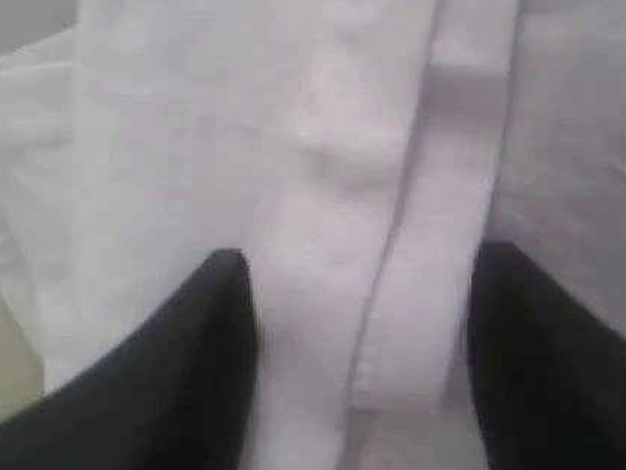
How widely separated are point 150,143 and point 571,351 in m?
0.102

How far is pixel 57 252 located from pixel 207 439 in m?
0.115

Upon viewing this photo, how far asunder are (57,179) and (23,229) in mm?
24

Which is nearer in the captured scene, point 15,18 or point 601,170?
point 601,170

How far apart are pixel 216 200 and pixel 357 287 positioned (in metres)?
0.037

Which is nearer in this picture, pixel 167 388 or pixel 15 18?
pixel 167 388

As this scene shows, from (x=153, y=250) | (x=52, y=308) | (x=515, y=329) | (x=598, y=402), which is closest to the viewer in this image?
(x=598, y=402)

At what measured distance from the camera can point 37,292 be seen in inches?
8.06

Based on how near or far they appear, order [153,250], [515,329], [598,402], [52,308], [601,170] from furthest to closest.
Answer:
[52,308]
[153,250]
[601,170]
[515,329]
[598,402]

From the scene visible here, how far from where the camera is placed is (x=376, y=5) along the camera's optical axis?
0.125m

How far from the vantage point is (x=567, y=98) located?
0.392ft

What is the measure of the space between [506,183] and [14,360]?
16.2cm

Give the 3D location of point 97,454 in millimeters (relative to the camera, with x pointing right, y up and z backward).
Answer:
(-18, -18, -66)

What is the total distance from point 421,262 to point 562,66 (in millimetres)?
43

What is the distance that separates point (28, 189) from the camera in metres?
0.194

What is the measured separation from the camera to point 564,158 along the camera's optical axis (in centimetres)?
12.3

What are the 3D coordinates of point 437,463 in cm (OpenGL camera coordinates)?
(2.6, -4.7, -15.5)

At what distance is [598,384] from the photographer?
0.253ft

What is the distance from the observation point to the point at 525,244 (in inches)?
5.11

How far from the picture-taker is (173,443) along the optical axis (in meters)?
0.077

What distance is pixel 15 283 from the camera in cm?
21.5

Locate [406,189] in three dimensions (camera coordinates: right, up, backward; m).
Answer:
(0.017, 0.008, -0.133)

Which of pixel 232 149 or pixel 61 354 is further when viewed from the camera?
pixel 61 354
